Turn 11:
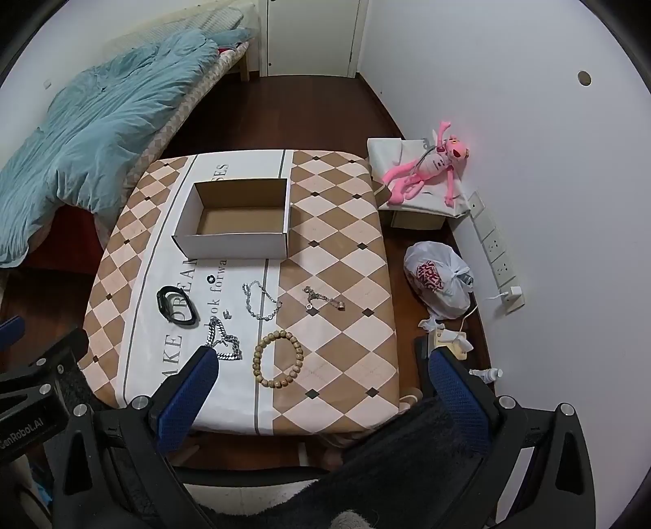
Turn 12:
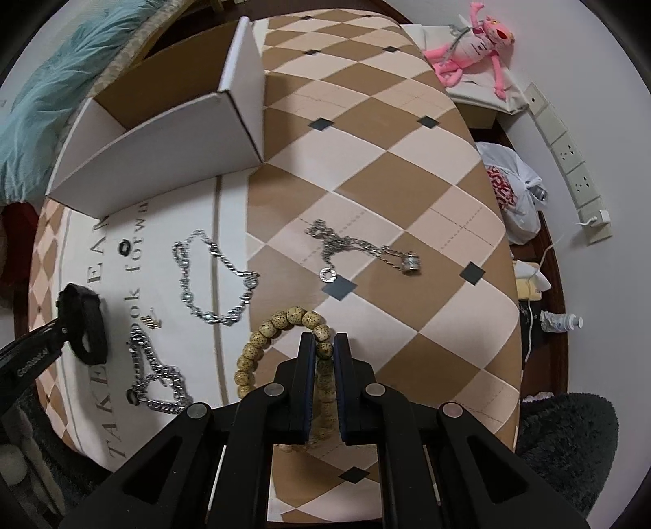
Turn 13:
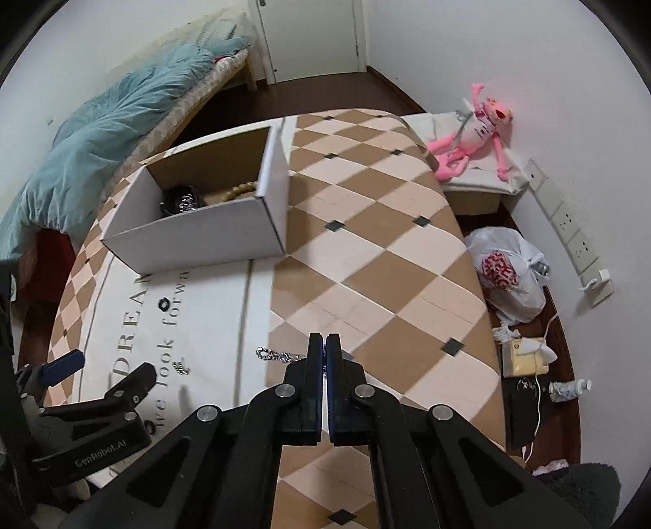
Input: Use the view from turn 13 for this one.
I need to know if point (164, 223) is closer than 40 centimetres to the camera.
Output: yes
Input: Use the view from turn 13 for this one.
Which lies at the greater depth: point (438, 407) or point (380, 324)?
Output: point (380, 324)
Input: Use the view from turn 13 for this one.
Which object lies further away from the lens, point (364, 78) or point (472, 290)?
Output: point (364, 78)
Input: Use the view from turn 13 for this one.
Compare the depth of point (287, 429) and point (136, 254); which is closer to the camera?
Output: point (287, 429)
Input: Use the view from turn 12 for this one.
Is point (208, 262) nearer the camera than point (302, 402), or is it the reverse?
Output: point (302, 402)
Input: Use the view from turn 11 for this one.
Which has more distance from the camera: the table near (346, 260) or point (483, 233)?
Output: point (483, 233)
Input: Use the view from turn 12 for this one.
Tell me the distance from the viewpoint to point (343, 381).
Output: 8.3 centimetres
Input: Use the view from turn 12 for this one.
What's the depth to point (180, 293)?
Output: 14.7 centimetres
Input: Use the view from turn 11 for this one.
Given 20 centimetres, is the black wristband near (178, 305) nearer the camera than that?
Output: no
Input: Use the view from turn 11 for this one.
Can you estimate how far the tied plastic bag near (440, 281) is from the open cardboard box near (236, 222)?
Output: 60.8 centimetres
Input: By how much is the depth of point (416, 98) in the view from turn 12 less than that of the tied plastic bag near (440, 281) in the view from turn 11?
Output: 56.2 centimetres
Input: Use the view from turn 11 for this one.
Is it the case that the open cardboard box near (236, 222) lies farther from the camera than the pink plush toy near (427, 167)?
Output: no
